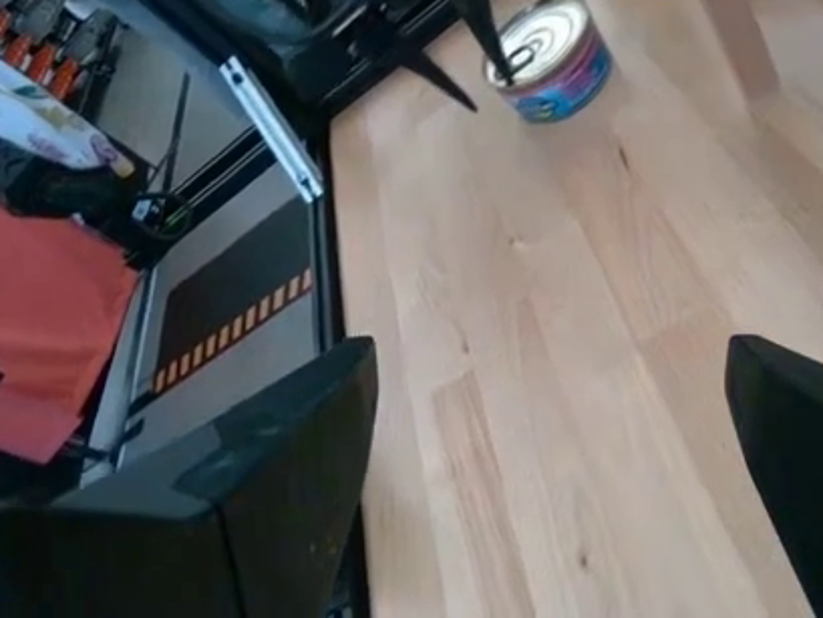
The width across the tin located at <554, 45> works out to 0.079 m.
